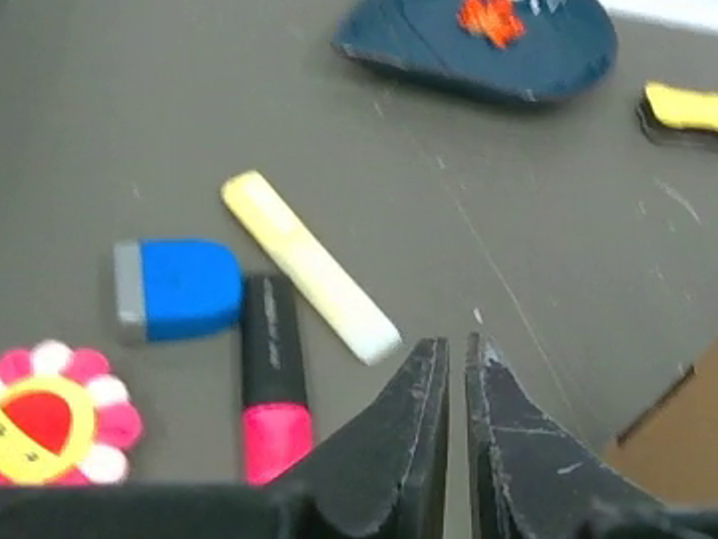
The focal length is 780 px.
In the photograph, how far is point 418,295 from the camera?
39.7cm

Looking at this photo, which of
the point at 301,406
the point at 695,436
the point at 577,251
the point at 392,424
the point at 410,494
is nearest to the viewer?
the point at 410,494

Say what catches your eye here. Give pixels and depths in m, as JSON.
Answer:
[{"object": "flower toy", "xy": [38, 418], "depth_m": 0.305}, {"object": "blue eraser", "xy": [179, 287], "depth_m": 0.350}, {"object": "pink-and-black marker", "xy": [271, 398], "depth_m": 0.330}, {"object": "yellow stick", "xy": [309, 265], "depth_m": 0.379}]

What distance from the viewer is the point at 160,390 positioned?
34.2 centimetres

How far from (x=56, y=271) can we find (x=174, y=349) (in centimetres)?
6.6

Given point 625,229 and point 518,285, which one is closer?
point 518,285

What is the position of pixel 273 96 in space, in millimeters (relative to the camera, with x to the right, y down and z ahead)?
(-49, -102, 465)

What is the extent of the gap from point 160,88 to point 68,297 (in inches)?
5.78

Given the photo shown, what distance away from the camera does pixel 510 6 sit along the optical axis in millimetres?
542

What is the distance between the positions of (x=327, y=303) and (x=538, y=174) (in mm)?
176

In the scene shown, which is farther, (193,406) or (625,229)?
(625,229)

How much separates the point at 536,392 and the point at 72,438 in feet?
0.673

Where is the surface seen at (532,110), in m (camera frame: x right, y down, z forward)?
(0.115, -0.106, 0.506)

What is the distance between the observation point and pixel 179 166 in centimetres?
41.9

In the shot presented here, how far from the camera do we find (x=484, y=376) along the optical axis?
12.0cm

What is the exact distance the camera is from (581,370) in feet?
1.268

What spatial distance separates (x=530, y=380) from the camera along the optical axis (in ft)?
1.239

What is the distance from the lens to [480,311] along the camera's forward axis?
398 millimetres
